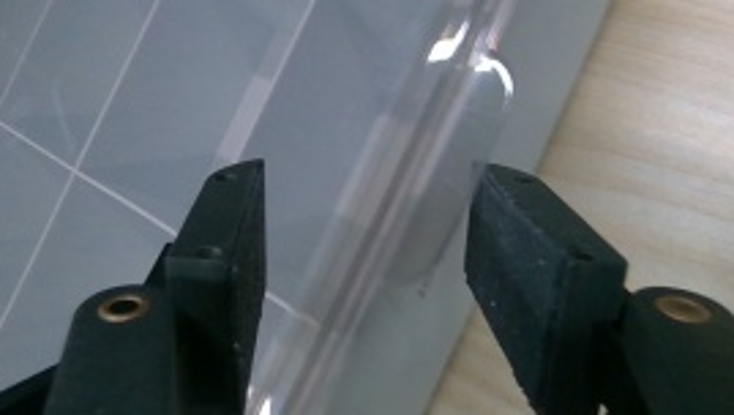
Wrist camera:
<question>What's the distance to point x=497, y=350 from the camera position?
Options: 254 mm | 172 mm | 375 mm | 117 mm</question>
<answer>172 mm</answer>
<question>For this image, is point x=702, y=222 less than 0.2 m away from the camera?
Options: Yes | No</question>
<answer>Yes</answer>
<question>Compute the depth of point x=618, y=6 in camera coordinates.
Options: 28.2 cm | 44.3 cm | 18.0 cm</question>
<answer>18.0 cm</answer>
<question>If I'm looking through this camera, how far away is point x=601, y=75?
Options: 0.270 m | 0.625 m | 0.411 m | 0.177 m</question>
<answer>0.177 m</answer>
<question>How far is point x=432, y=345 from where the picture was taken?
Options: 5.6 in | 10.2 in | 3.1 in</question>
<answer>5.6 in</answer>
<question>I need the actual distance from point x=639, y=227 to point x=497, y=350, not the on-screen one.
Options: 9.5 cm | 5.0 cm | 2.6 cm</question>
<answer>5.0 cm</answer>
